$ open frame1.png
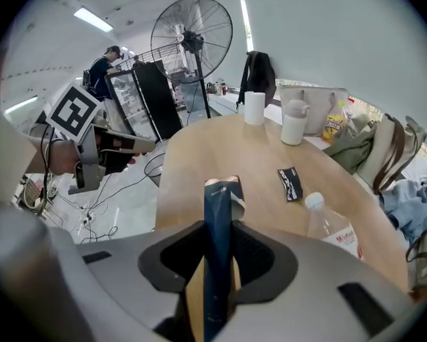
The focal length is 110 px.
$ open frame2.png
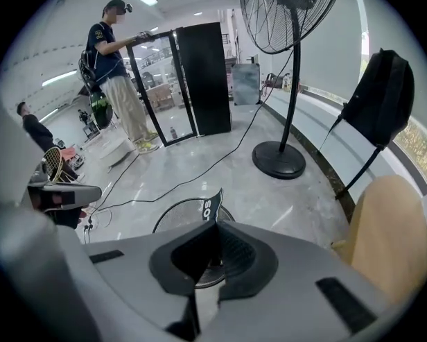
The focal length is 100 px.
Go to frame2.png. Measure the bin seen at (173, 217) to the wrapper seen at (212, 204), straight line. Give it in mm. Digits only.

239

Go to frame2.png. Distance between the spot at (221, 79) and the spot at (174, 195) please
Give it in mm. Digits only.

977

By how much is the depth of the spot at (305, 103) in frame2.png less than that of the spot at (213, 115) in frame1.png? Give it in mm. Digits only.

1400

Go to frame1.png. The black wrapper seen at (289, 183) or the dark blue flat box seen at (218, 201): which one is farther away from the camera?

black wrapper

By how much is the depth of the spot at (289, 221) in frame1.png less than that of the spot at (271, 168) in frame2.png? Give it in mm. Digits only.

457

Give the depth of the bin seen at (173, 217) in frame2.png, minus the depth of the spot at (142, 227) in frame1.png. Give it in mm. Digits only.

-364

